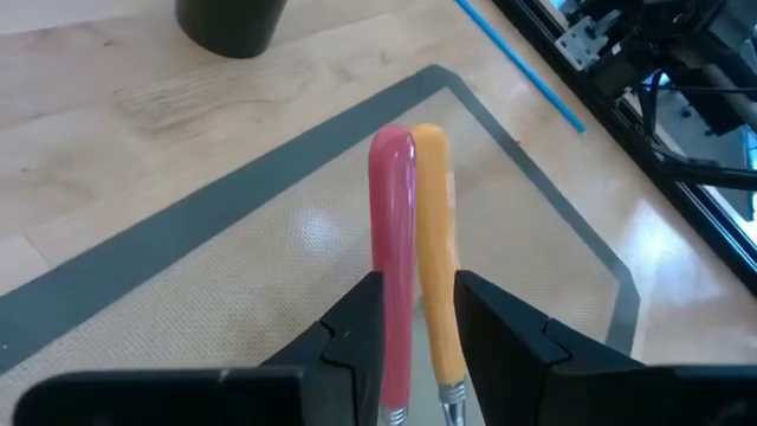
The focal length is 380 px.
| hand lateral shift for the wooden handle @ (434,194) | right 0.008m |
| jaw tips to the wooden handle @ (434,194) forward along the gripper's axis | 0.027m |
